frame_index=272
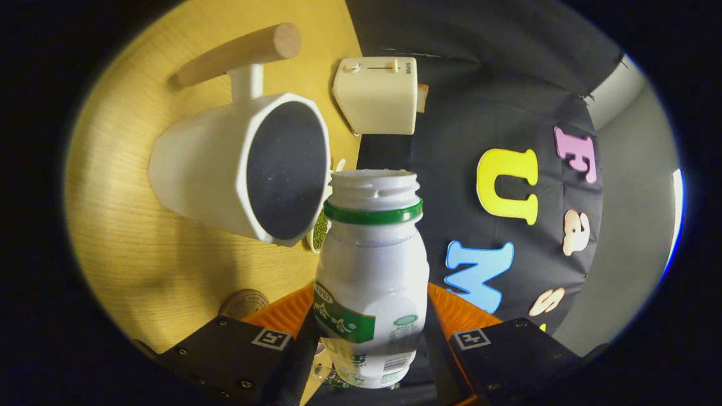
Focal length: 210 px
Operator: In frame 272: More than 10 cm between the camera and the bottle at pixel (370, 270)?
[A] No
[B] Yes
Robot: [A]
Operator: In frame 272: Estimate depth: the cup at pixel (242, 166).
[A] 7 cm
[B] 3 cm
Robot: [A]
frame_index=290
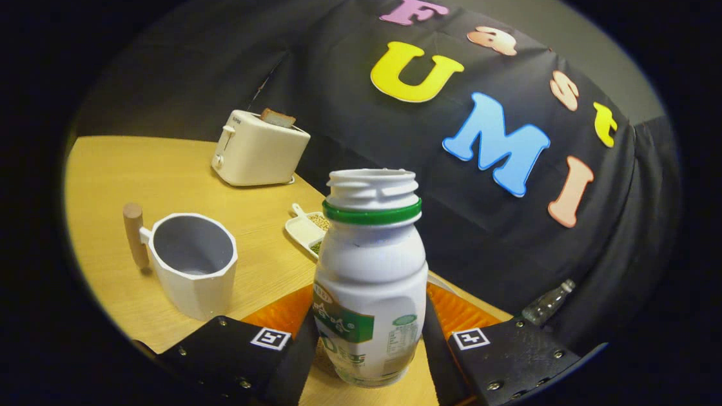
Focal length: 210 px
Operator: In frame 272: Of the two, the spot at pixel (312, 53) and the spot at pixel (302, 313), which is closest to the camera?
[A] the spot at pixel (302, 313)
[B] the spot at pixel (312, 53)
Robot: [A]
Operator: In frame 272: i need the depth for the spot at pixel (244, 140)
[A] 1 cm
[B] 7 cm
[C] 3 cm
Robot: [B]
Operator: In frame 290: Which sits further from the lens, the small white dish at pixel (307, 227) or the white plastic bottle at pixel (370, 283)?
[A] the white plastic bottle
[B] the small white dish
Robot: [B]
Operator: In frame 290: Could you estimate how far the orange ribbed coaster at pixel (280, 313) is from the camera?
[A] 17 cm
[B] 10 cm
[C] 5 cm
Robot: [B]
